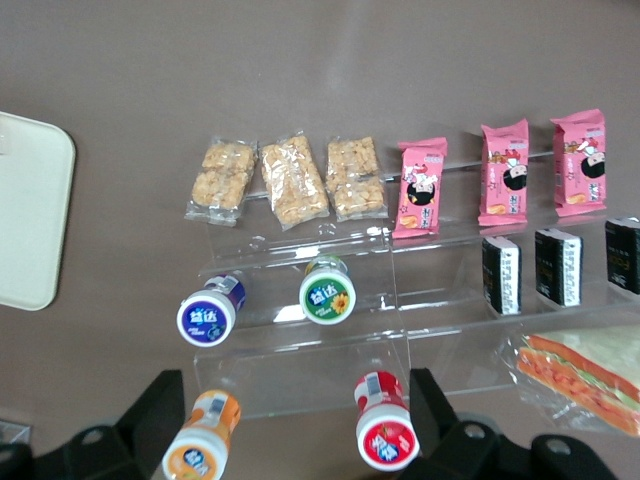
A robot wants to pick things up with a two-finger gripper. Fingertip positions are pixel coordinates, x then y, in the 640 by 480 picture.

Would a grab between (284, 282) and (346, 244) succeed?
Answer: No

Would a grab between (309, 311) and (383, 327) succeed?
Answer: No

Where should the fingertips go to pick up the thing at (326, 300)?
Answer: [[292, 290], [362, 290]]

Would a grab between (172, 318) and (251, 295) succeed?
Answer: Yes

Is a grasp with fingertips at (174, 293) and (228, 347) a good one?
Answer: Yes

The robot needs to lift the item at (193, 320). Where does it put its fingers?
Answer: [[183, 287], [240, 333]]

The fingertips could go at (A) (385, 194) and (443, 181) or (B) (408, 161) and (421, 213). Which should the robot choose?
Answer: A

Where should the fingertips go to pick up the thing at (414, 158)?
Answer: [[378, 198], [448, 194]]

